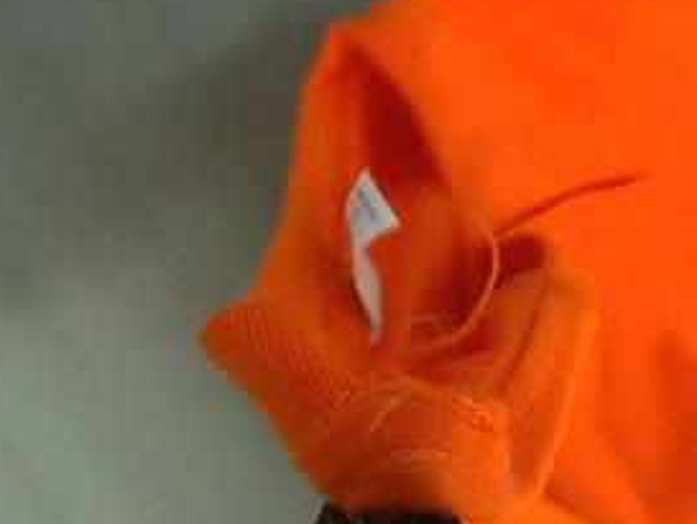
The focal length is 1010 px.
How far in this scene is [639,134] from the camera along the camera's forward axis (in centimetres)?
38.1

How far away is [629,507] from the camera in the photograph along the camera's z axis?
374mm

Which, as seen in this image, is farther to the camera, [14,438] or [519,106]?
[519,106]

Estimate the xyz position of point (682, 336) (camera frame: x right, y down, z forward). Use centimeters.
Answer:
(13.4, 2.9, 39.2)

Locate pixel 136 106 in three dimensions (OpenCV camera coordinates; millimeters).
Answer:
(-63, -46, 310)

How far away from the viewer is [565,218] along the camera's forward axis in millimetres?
355

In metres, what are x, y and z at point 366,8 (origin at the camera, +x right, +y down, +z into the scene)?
(0.006, -0.082, 0.342)

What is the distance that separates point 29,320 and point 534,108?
180mm

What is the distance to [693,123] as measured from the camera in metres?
0.396

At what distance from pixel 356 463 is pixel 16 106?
20.2 cm

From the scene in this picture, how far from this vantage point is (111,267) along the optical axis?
311 millimetres

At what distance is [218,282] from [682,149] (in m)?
0.192

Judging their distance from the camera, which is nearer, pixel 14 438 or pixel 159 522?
pixel 14 438

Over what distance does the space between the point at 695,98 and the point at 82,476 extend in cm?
27.0

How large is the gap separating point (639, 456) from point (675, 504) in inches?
1.04

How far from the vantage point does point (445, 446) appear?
0.427 feet

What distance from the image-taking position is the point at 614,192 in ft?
1.216

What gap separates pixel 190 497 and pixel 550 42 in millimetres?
202

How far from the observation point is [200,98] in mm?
319

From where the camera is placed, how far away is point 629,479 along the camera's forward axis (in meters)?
0.377
